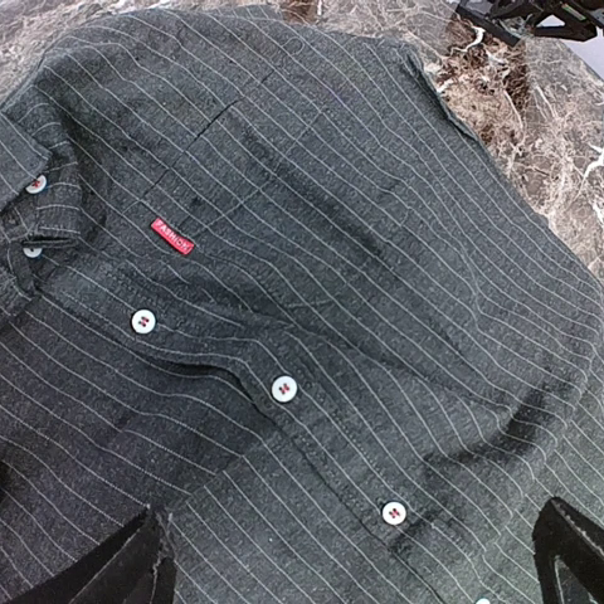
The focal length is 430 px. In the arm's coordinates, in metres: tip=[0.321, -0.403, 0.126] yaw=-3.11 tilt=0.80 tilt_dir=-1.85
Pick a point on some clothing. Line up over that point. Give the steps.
Clothing: pixel (370, 276)
Where the gripper would land: (287, 491)
Offset right in the image ≈ 0.041 m
Offset up in the image ≈ 0.110 m
Image right, in the arm's axes = (cos(yaw), sin(yaw)) = (cos(-3.11), sin(-3.11)) = (-1.000, -0.032)
Image up, in the arm's axes = (-sin(yaw), cos(yaw)) = (0.032, -1.000)
Move = offset right × image right + offset up × image up = 0.041 × (-1.000, -0.032) + 0.110 × (0.032, -1.000) = (-0.037, -0.111) m
Goal = tip + move = (0.321, -0.403) + (-0.037, -0.111) = (0.284, -0.514) m
Length of the move = √((-0.037)² + (-0.111)²) = 0.117 m
Lined up to begin with (within 0.02 m)? 0.117 ≥ 0.02, so no
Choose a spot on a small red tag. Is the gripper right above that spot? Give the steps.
Small red tag: pixel (183, 246)
Where the gripper would land: (287, 491)
Offset right in the image ≈ -0.056 m
Offset up in the image ≈ 0.117 m
Image right, in the arm's axes = (cos(yaw), sin(yaw)) = (cos(-3.11), sin(-3.11)) = (-1.000, -0.032)
Image up, in the arm's axes = (-sin(yaw), cos(yaw)) = (0.032, -1.000)
Move = offset right × image right + offset up × image up = -0.056 × (-1.000, -0.032) + 0.117 × (0.032, -1.000) = (0.060, -0.115) m
Goal = tip + move = (0.321, -0.403) + (0.060, -0.115) = (0.381, -0.518) m
Length of the move = √(0.060² + (-0.115)²) = 0.130 m
Lined up (within 0.02 m)? 0.130 ≥ 0.02, so no
